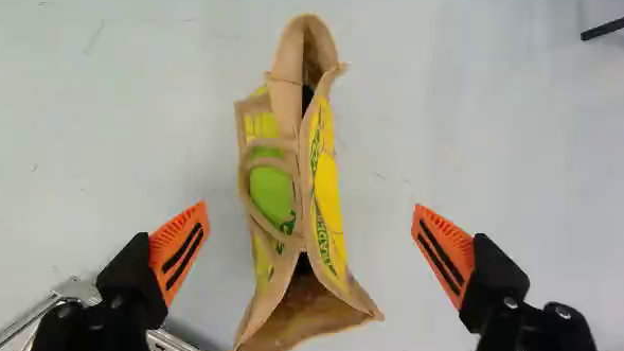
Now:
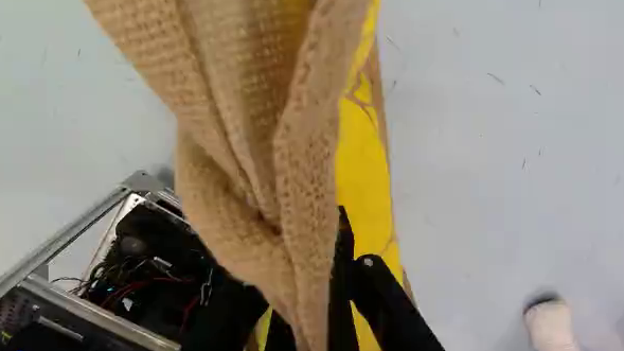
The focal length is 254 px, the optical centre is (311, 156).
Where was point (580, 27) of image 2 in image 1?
[420, 139]
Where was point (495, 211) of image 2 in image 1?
[407, 280]
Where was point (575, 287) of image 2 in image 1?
hidden
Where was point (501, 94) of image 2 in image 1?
[384, 185]
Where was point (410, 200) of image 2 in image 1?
hidden
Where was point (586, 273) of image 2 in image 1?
hidden
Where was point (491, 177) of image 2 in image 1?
[395, 250]
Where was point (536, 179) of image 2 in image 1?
hidden
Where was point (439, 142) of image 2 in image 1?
[349, 224]
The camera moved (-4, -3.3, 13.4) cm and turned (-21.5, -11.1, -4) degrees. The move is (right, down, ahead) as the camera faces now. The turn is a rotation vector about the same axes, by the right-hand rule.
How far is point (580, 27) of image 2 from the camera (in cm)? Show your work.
In image 1: (420, 139)
Lens distortion: too large to triangulate
Estimated depth ≈ 43.7 cm
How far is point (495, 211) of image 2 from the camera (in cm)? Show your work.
In image 1: (407, 280)
Lens distortion: small
With the camera's turn undone = (407, 280) rotated by (21.5, 11.1, 4) degrees = (448, 189)
Shift in x = 448 − 495 = -47 px
Pixels from centre = 448 − 311 = 137 px
Depth = (focal length × move right − pixels from centre × move ahead) / shift = (254 × (-4) − 137 × 13.4) / (-47) = (-1016 − 1835.8) / (-47) = -2851.8 / (-47) = 60.7 cm
